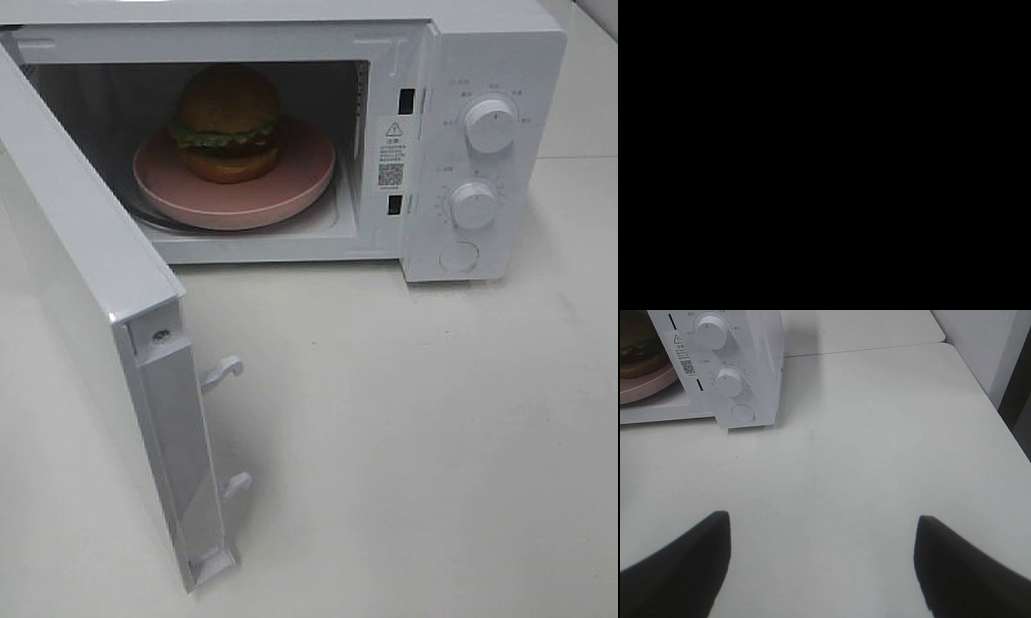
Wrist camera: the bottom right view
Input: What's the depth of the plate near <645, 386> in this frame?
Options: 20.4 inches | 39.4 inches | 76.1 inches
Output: 20.4 inches
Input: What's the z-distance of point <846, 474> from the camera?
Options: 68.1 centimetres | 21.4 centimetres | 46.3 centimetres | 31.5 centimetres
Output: 46.3 centimetres
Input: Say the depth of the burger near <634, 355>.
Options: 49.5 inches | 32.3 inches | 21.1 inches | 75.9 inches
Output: 21.1 inches
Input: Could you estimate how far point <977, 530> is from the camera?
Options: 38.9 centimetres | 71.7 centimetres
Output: 38.9 centimetres
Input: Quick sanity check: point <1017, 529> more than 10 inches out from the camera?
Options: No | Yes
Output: Yes
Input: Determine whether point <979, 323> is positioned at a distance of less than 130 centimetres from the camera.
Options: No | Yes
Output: Yes
